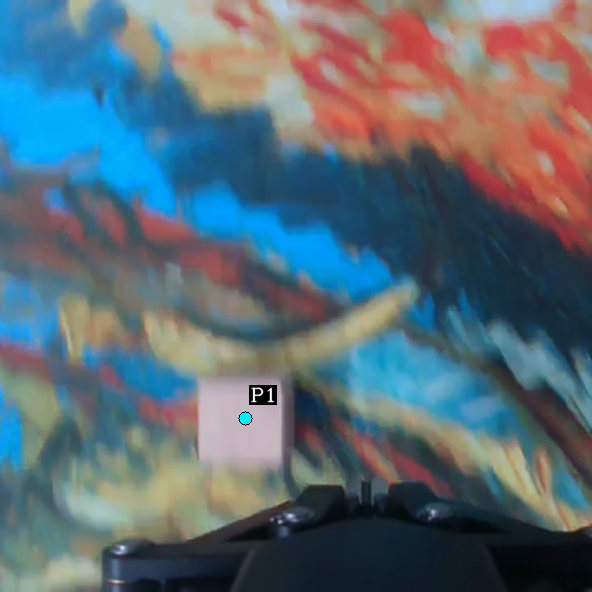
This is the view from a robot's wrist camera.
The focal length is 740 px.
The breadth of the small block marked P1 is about 3.3 centimetres.
